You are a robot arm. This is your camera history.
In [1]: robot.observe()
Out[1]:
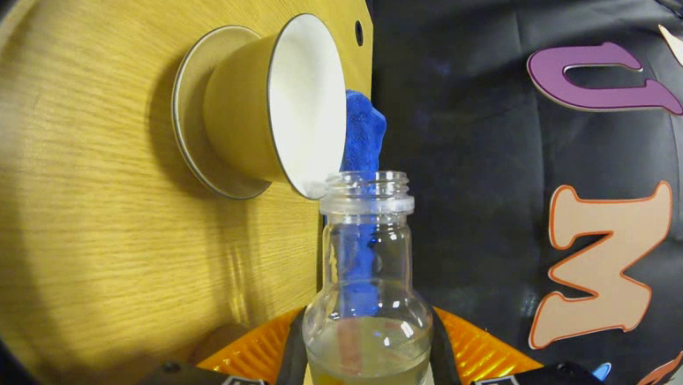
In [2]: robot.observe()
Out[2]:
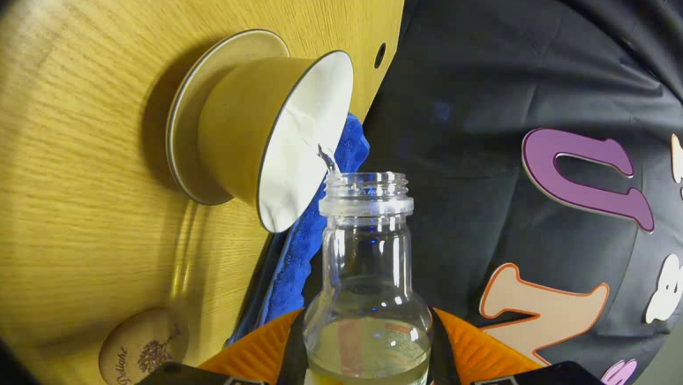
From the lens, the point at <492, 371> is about 7.1 cm away.
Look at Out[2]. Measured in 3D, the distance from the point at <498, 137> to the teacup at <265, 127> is 55.4 cm.
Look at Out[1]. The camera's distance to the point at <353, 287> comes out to 10.9 cm.
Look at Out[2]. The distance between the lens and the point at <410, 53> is 56.8 cm.
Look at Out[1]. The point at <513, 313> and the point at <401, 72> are 71.6 cm apart.
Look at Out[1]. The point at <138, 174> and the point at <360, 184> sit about 10.8 cm from each other.
